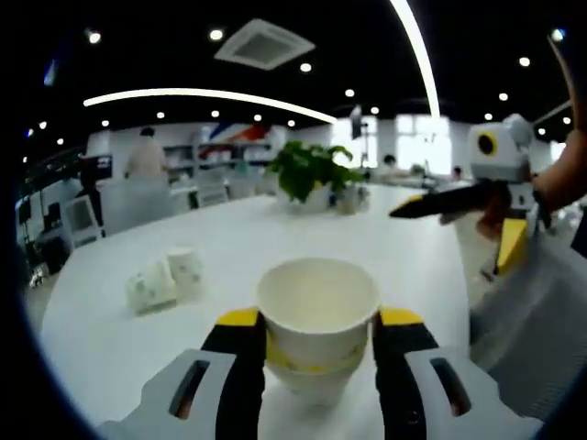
Prompt: Any idea how far the white table at (x=275, y=234) is from the potted green plant at (x=308, y=170)?
A: 0.13 meters
B: 0.27 meters
C: 0.06 meters
Response: B

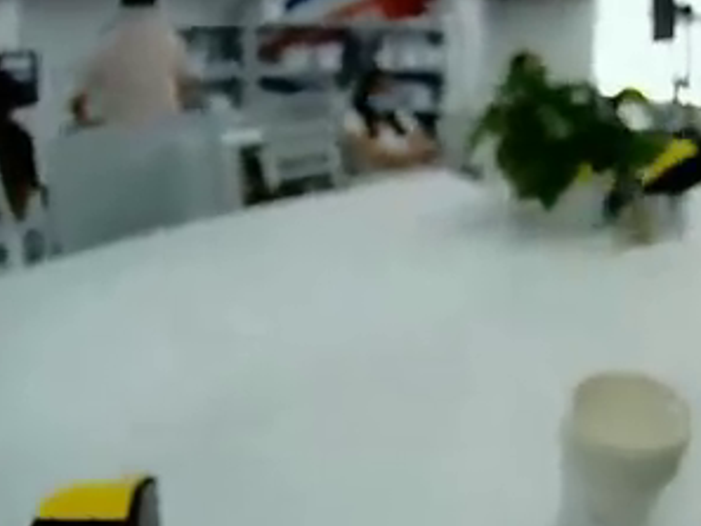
Prompt: Any idea how far the person at (x=133, y=64) is from the green potted plant at (x=558, y=135)?
A: 1.08 meters
B: 2.08 meters
Response: B

